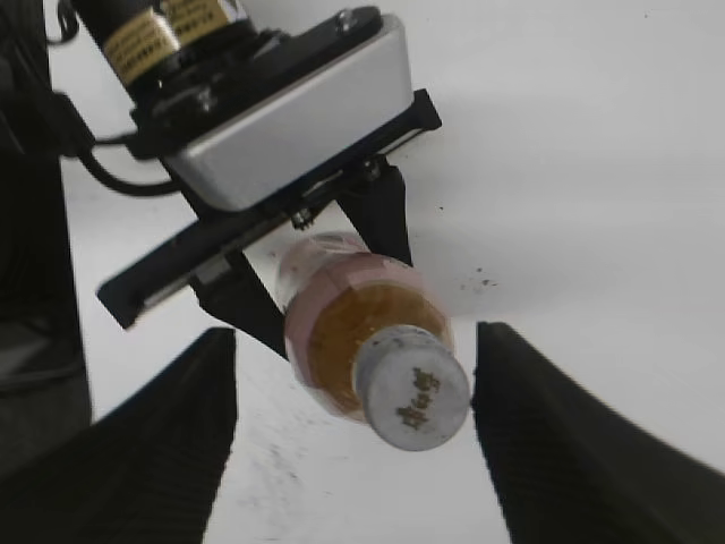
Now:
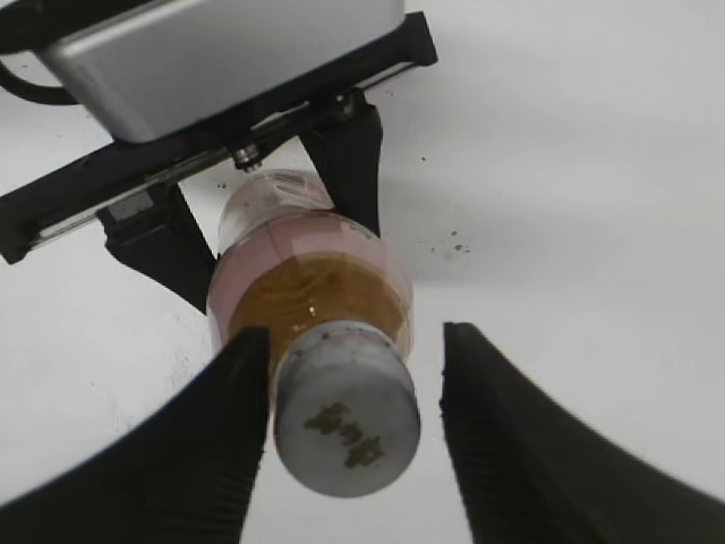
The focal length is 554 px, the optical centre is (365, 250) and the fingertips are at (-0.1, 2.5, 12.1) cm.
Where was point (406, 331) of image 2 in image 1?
[447, 337]
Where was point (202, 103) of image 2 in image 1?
[283, 175]
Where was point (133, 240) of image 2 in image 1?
[220, 297]
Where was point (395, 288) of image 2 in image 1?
[434, 303]
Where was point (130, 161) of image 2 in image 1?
[211, 234]
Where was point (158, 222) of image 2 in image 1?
[238, 280]
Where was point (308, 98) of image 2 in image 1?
[343, 166]
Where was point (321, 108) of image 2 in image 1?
[353, 173]
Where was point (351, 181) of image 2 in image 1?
[384, 228]
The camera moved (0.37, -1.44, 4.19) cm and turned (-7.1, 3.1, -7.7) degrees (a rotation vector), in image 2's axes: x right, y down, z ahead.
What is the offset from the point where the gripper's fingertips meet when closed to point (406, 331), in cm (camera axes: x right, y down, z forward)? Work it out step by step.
In image 1: (447, 337)
Lens distortion: small
Without the rotation = (447, 337) rotated by (7.1, -3.1, 7.7) degrees = (408, 276)
Shift in y = 276 - 331 = -55 px
Pixels from centre = 276 - 250 = 26 px
Depth = (focal length * move down - pixels from centre * move ahead) / shift = (554 * (-1.44) - 26 * 4.19) / (-55) = (-797.76 - 108.94) / (-55) = -906.7 / (-55) = 16.5 cm
Right of the camera = (x - centre x) * depth / focal length = (406 - 365) * 16.5 / 554 = 1.2 cm
Down from the camera = (y - centre y) * depth / focal length = (331 - 250) * 16.5 / 554 = 2.4 cm
Offset = (right, down, depth) - fingertips = (1.2, 2.4, 16.5) - (-0.1, 2.5, 12.1) = (1.3, -0.1, 4.4) cm
Between the fingers? no
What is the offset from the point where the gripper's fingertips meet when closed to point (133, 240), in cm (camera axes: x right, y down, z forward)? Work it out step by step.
In image 1: (220, 297)
Lens distortion: small
Without the rotation = (220, 297) rotated by (7.1, -3.1, 7.7) degrees = (187, 206)
Shift in x = 187 - 133 = 54 px
Pixels from centre = 187 - 365 = -178 px
Depth = (focal length * move right - pixels from centre * move ahead) / shift = (554 * 0.37 - (-178) * 4.19) / 54 = (204.98 - (-745.82)) / 54 = 950.8 / 54 = 17.6 cm
Right of the camera = (x - centre x) * depth / focal length = (133 - 365) * 17.6 / 554 = -7.4 cm
Down from the camera = (y - centre y) * depth / focal length = (240 - 250) * 17.6 / 554 = -0.3 cm
Offset = (right, down, depth) - fingertips = (-7.4, -0.3, 17.6) - (-0.1, 2.5, 12.1) = (-7.3, -2.8, 5.5) cm
Between the fingers? no
